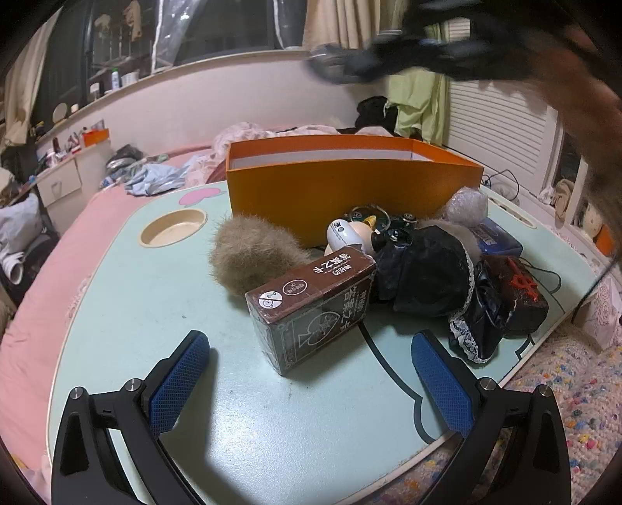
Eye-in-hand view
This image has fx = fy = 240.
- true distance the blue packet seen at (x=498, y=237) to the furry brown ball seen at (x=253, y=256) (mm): 199
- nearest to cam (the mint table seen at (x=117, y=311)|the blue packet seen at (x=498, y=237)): mint table
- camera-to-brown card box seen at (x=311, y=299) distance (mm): 89
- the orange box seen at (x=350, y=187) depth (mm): 152
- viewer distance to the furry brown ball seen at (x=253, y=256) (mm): 114
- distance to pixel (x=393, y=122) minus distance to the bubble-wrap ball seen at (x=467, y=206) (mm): 838
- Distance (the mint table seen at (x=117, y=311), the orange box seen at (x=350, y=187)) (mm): 183
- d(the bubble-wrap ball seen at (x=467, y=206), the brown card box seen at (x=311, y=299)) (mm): 155
